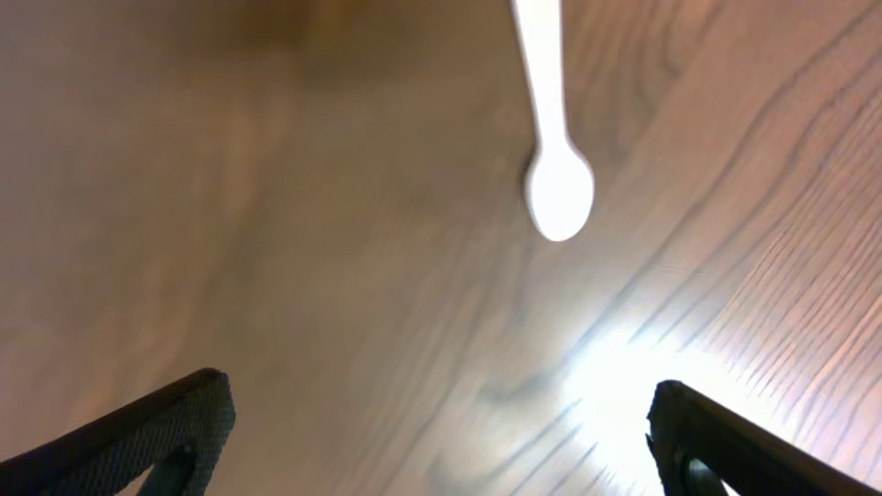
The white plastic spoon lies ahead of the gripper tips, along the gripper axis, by 17 cm.
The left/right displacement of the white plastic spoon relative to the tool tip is 7 cm to the right.
